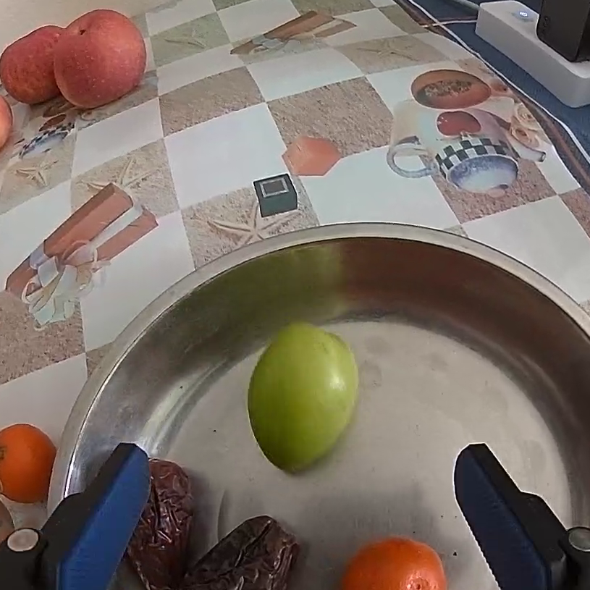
<question>Listing the small orange seen at <395, 579> and the green fruit seen at <302, 386> by position from left to right, someone accidentally reversed the order. Which ended up last, the small orange seen at <395, 579> or the green fruit seen at <302, 386>?</question>
<answer>the green fruit</answer>
<question>With the photo rotated by one half turn, is the small orange seen at <395, 579> to the left or right of the green fruit seen at <302, 386>?</question>
<answer>left</answer>
<question>Would the steel bowl seen at <468, 347> be cut away before the middle if you cropped the photo bit by bit from its right side?</question>
<answer>yes</answer>
